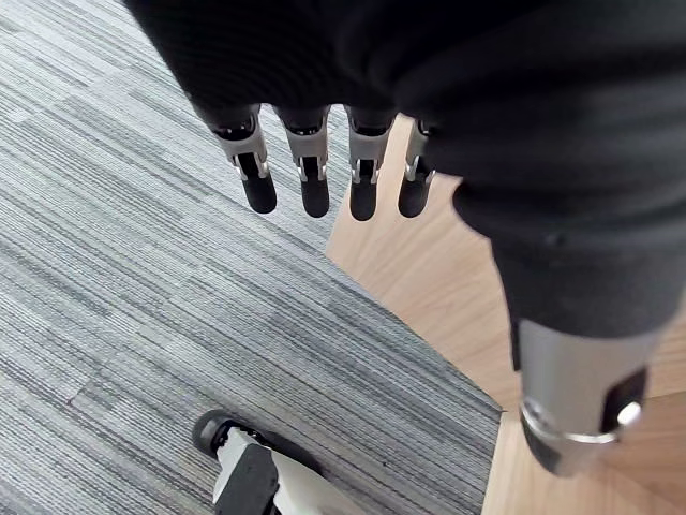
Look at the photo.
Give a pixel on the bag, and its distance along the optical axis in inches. This photo doesn't show any bag.
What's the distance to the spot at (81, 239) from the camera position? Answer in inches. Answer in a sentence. Looking through the camera, the spot at (81, 239) is about 21.5 inches away.
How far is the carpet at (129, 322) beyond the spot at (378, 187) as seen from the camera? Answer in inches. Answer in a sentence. Taking the spot at (378, 187) as the reference, the carpet at (129, 322) is farther away by 3.9 inches.
